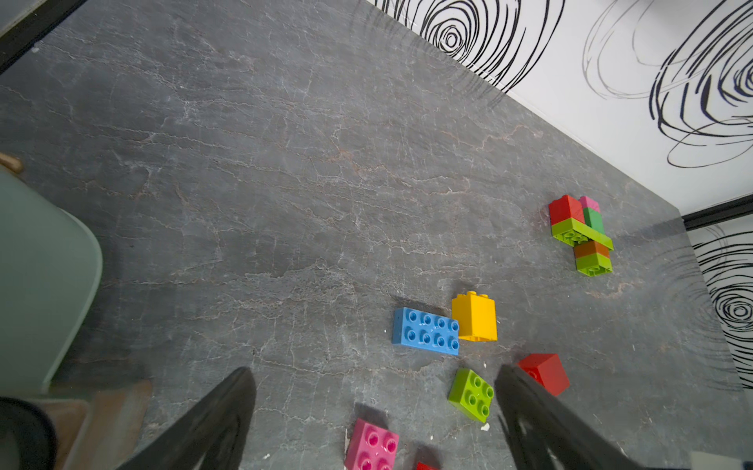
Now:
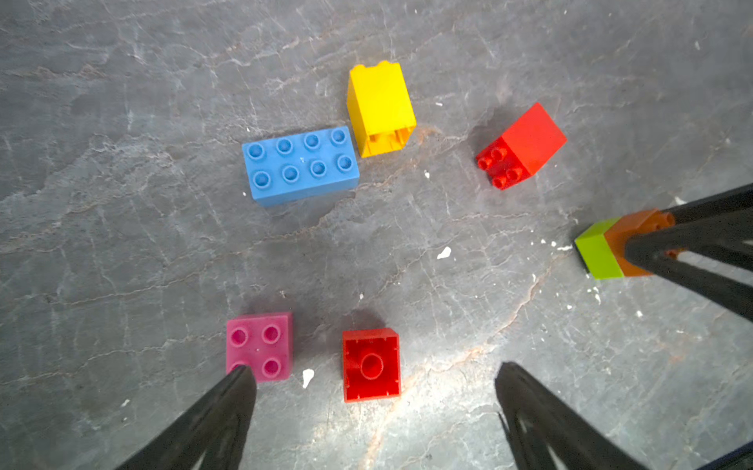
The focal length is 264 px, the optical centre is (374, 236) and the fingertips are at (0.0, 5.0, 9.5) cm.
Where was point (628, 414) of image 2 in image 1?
out of view
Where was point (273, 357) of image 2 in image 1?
[388, 465]
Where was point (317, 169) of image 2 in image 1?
[439, 341]
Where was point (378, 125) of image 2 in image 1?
[479, 332]
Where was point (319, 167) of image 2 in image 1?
[440, 340]
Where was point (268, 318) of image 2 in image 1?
[389, 433]
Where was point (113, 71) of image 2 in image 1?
[342, 226]
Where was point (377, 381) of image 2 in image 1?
out of view
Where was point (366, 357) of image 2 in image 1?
out of view
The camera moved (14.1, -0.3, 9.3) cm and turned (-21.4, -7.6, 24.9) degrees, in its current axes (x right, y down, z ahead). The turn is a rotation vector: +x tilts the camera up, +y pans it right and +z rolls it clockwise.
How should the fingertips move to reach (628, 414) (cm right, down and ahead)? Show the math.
Same point in image 1: out of view, so can't triangulate
Estimated depth: about 19.4 cm
Right of the camera: about 18.8 cm
Down from the camera: about 12.3 cm
Offset = (right, down, depth) - fingertips = (18.8, 12.3, 19.4) - (0.0, 5.0, 9.5) = (18.8, 7.3, 9.9) cm
If I closed now, would that point be between the fingertips? no
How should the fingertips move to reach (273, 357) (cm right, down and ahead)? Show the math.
Same point in image 1: (388, 465)
Lens distortion: small
Without the rotation = (388, 465) rotated by (21.4, 7.6, -24.9) degrees = (478, 309)
Disparity in x = 478 - 273 = 205 px
Pixels from centre = 478 - 374 = 104 px
Depth = (focal length * move right - pixels from centre * move ahead) / disparity = (264 * 14.1 - 104 * 9.3) / 205 = (3722.4 - 967.2) / 205 = 2755.2 / 205 = 13.4 cm
Right of the camera: about -5.1 cm
Down from the camera: about 5.7 cm
Offset = (right, down, depth) - fingertips = (-5.1, 5.7, 13.4) - (0.0, 5.0, 9.5) = (-5.1, 0.7, 3.9) cm
If I closed now, would that point be between the fingertips? no
